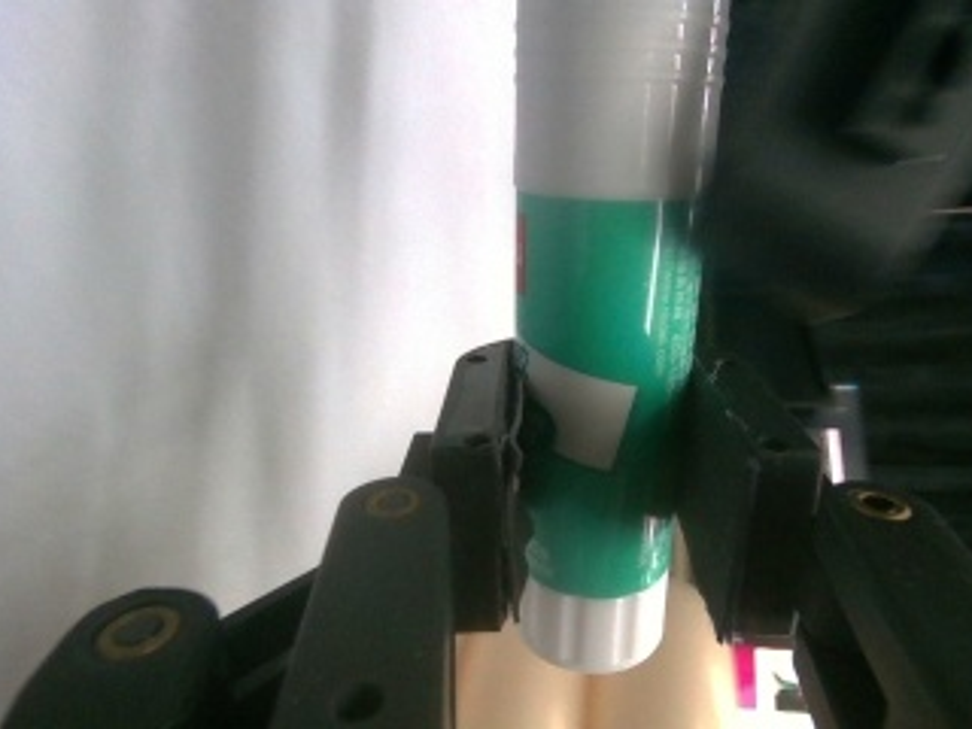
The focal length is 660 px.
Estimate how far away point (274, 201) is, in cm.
14.7
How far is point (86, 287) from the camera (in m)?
0.10
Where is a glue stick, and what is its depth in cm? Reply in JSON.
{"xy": [618, 56], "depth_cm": 7.4}
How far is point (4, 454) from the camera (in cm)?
8.5
